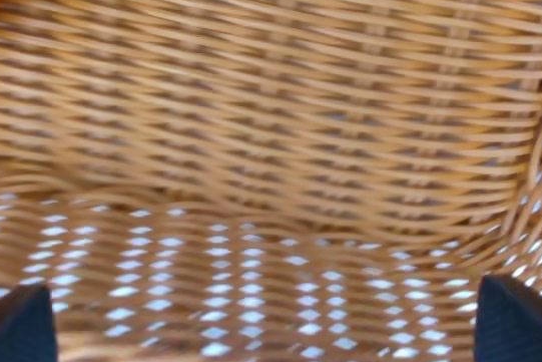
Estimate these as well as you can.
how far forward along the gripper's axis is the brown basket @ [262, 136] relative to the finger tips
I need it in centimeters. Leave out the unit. 9.5
